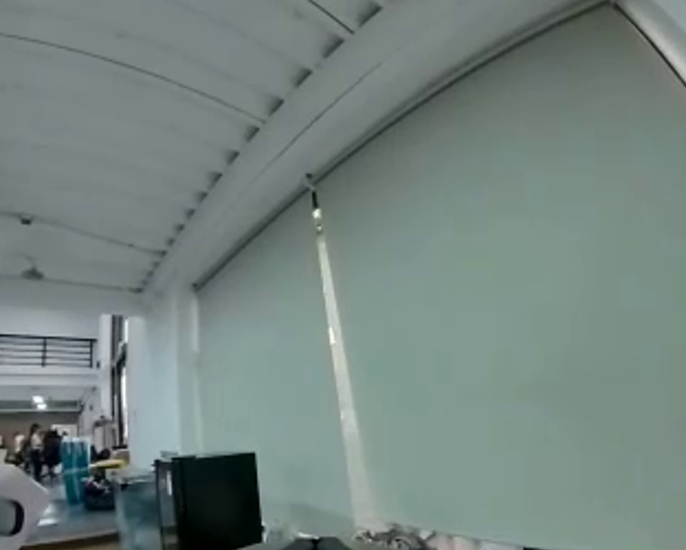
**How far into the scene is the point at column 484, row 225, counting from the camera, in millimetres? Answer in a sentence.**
The depth of the point at column 484, row 225 is 1261 mm.

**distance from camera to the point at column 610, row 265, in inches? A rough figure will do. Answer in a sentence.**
Looking through the camera, the point at column 610, row 265 is about 36 in away.

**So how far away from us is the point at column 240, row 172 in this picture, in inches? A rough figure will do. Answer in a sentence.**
The point at column 240, row 172 has a depth from the camera of 87 in.

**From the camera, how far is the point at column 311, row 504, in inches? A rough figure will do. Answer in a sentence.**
The point at column 311, row 504 sits 59 in from the camera.

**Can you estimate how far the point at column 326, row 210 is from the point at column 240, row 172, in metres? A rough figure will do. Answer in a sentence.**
The distance from the point at column 240, row 172 to the point at column 326, row 210 is 0.70 m.

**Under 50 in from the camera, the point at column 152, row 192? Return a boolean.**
False

